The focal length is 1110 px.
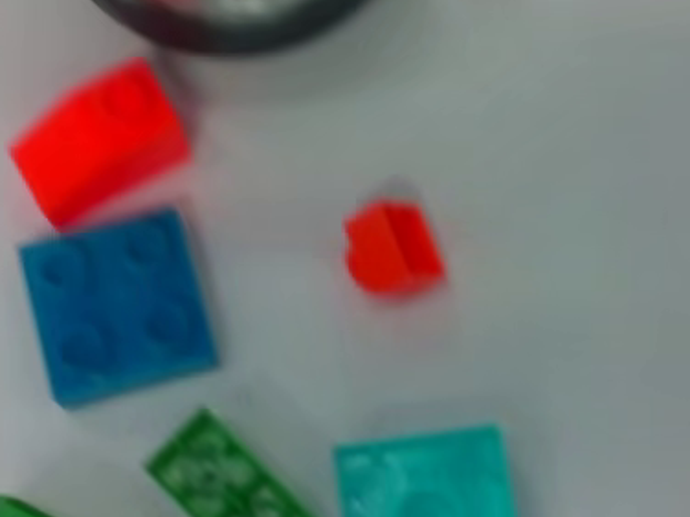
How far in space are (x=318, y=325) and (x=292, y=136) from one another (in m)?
0.04

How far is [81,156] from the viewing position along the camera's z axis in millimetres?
209

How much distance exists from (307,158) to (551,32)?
2.27 inches

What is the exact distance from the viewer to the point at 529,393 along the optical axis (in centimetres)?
21.3

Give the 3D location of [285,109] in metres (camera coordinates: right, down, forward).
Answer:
(-0.012, -0.030, 0.227)

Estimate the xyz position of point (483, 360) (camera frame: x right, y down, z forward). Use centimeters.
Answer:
(2.7, 2.0, 21.5)

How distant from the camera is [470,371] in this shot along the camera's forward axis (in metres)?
0.21

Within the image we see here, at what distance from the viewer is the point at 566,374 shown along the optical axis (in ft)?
0.70

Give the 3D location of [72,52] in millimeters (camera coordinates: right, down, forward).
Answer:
(-55, -42, 229)

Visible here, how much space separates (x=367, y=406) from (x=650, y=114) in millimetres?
83

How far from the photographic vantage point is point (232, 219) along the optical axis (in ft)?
0.72

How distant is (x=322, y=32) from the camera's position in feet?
0.74

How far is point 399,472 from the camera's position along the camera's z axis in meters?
0.20

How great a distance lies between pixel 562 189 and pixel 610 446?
0.05 m

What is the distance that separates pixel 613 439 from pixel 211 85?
0.11m

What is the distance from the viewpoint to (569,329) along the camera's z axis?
21.6 centimetres

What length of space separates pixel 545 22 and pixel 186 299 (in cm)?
9.4

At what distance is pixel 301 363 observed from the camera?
0.21 metres
